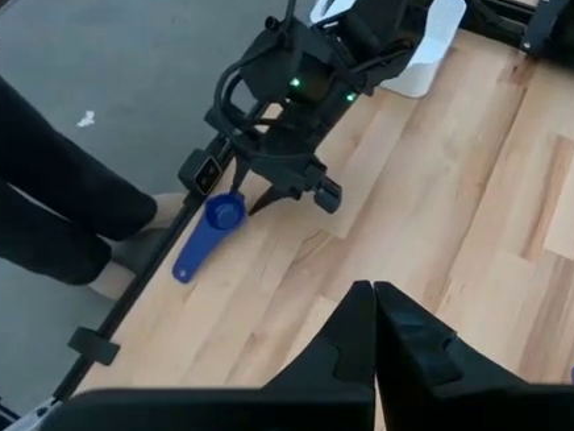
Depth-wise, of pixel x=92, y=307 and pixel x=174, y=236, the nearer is pixel x=174, y=236.
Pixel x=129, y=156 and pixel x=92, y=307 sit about 56.3 cm from each other.
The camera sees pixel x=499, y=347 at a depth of 47.2 cm.
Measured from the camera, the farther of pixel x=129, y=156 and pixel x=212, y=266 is pixel x=129, y=156.
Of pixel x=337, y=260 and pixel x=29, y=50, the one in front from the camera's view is pixel x=337, y=260.
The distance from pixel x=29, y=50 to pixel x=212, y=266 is 187.5 cm.
